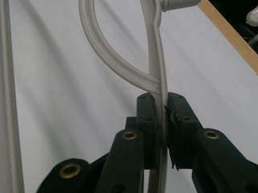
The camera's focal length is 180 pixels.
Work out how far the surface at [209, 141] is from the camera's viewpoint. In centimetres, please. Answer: 6.4
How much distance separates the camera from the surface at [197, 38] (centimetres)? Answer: 30.7
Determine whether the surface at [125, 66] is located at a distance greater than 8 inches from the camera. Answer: no
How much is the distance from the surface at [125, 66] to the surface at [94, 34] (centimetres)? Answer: 2.5
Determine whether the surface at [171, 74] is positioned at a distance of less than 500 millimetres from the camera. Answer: yes
